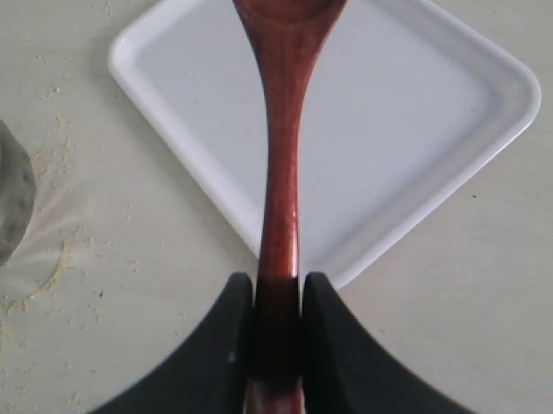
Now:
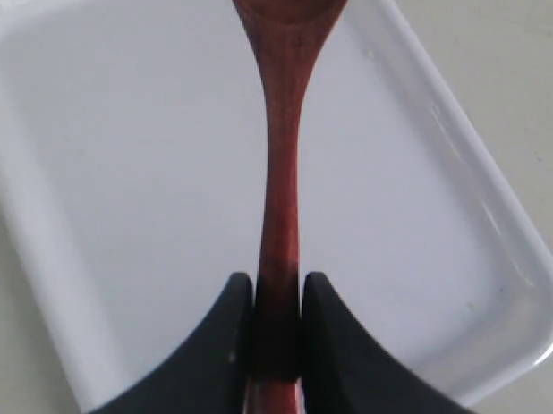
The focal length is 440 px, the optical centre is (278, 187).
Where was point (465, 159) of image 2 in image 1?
[434, 35]
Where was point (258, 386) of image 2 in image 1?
on the gripper
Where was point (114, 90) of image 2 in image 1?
[206, 71]
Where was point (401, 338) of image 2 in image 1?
[421, 149]
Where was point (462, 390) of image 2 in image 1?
[470, 163]
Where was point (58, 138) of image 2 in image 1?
[182, 103]
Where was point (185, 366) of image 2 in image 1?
on the gripper
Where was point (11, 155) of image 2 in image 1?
[159, 116]
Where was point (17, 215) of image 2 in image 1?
[169, 146]
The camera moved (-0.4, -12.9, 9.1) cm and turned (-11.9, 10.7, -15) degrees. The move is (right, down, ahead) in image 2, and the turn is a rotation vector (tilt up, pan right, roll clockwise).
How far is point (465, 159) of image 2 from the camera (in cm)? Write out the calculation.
In image 1: (434, 35)
Lens distortion: small
With the camera's turn undone = (434, 35) rotated by (11.9, -10.7, 15) degrees = (403, -25)
Parallax in y = -25 − 159 = -184 px
Pixels from centre = -25 − 187 = -212 px
Depth = (focal length × move down − pixels from centre × move ahead) / parallax = (440 × (-12.9) − (-212) × 9.1) / (-184) = (-5676 − (-1929.2)) / (-184) = -3746.8 / (-184) = 20.4 cm
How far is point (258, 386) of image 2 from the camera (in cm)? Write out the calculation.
In image 1: it moves with the camera, so can't triangulate
Depth ≈ 9.7 cm
